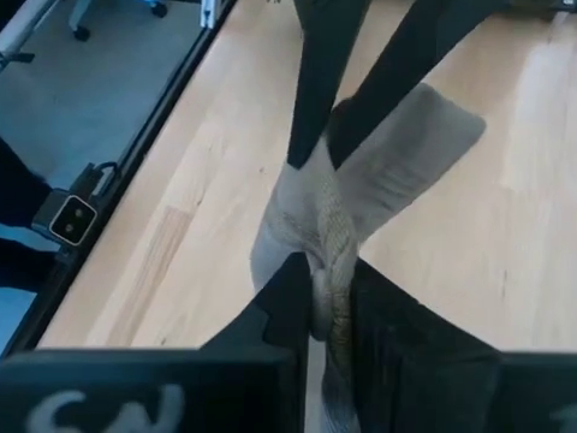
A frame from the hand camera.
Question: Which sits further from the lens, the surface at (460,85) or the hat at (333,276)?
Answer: The surface at (460,85)

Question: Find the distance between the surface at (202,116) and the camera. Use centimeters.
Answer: 47.4 cm

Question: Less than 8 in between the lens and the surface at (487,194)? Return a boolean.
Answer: False

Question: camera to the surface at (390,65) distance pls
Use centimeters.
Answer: 8.7 cm

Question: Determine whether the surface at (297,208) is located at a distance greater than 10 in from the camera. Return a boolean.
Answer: False

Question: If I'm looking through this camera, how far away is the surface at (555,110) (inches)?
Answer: 16.0 in

